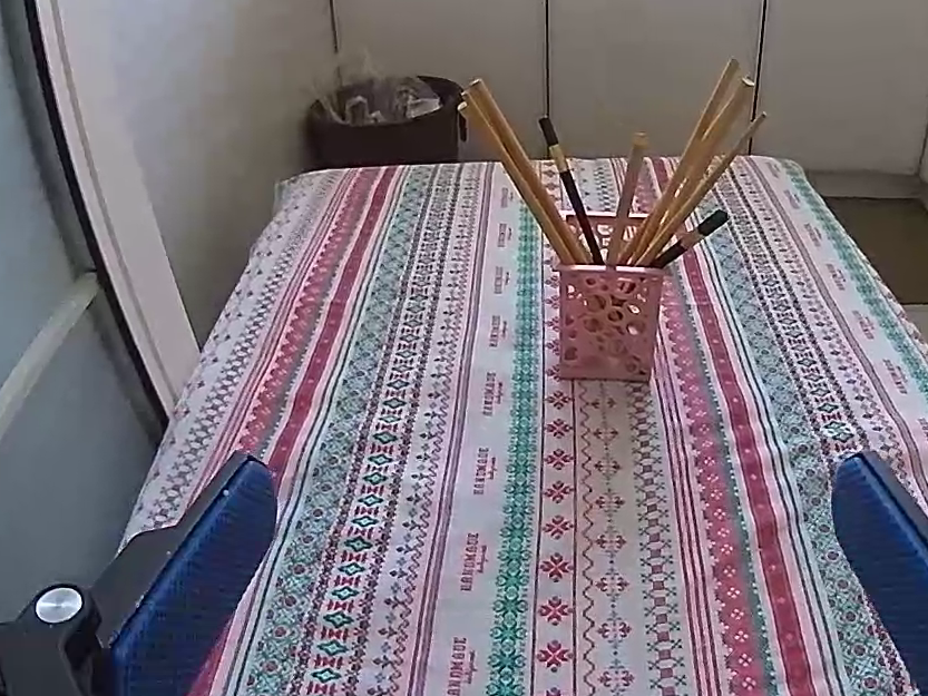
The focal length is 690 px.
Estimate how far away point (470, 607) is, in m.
0.337
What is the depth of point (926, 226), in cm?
131.0
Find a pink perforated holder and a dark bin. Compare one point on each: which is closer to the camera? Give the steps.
Pink perforated holder: at (611, 310), depth: about 46.3 cm
Dark bin: at (431, 138), depth: about 104.6 cm
Comparison: 46.3 < 104.6
Answer: pink perforated holder
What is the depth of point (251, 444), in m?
0.428
